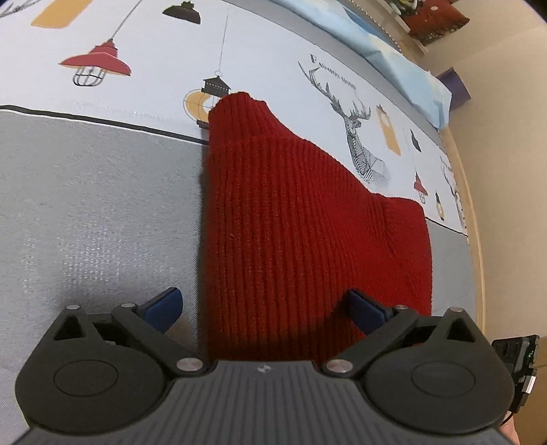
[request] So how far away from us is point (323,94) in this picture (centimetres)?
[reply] 37 cm
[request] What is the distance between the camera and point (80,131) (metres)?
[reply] 0.16 m
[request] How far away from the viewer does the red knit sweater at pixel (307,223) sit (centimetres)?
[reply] 16 cm
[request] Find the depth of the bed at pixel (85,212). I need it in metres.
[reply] 0.15 m
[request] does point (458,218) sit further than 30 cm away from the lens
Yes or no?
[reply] Yes
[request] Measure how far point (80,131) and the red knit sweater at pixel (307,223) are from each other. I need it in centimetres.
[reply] 19 cm
